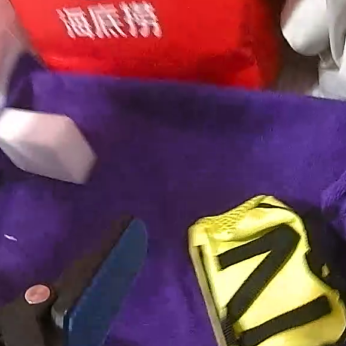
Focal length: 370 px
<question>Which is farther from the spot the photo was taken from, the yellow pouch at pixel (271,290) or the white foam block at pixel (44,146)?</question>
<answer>white foam block</answer>
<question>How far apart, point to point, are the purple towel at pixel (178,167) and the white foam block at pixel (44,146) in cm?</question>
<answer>10.3</answer>
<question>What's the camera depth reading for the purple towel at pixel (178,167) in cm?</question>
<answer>27.5</answer>
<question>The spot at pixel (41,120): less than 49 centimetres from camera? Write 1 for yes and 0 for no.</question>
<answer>1</answer>
